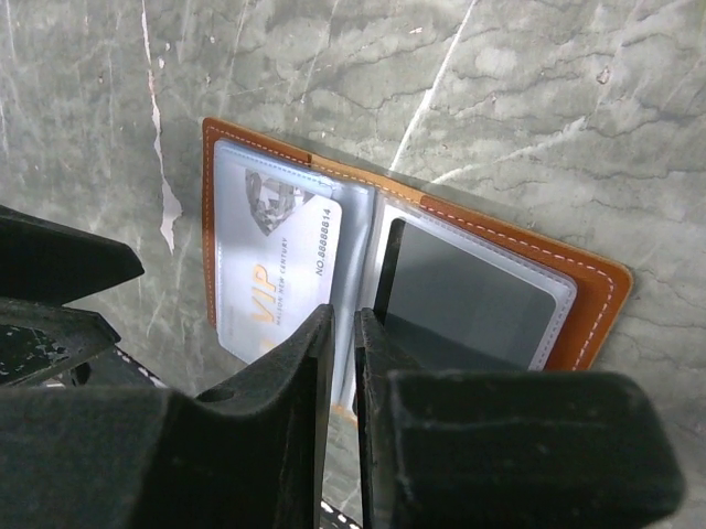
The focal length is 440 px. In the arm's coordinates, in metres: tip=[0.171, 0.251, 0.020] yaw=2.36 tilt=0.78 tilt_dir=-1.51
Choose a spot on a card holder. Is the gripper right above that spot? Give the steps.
Card holder: at (547, 297)
Spot straight below the gripper: (370, 298)
Error right in the picture ≈ 0.061 m
Error up in the picture ≈ 0.022 m
Picture right, in the arm's axes = (cos(yaw), sin(yaw)) = (cos(2.36), sin(2.36)) = (-0.710, 0.704)
Picture up, in the arm's axes = (-sin(yaw), cos(yaw)) = (-0.704, -0.710)
Move = error right * picture right + error up * picture up = 0.061 * (-0.710, 0.704) + 0.022 * (-0.704, -0.710) = (-0.059, 0.027) m
Target = tip + move = (0.171, 0.251) + (-0.059, 0.027) = (0.112, 0.278) m
Distance to move = sqrt((-0.059)^2 + 0.027^2) = 0.065 m
Lined up (within 0.02 m)? 0.065 >= 0.02, so no
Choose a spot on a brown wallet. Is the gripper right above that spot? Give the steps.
Brown wallet: at (601, 280)
Spot straight below the gripper: (370, 298)
Error right in the picture ≈ 0.072 m
Error up in the picture ≈ 0.027 m
Picture right, in the arm's axes = (cos(yaw), sin(yaw)) = (cos(2.36), sin(2.36)) = (-0.710, 0.704)
Picture up, in the arm's axes = (-sin(yaw), cos(yaw)) = (-0.704, -0.710)
Move = error right * picture right + error up * picture up = 0.072 * (-0.710, 0.704) + 0.027 * (-0.704, -0.710) = (-0.070, 0.032) m
Target = tip + move = (0.171, 0.251) + (-0.070, 0.032) = (0.101, 0.283) m
Distance to move = sqrt((-0.070)^2 + 0.032^2) = 0.077 m
Lined up (within 0.02 m)? 0.077 >= 0.02, so no
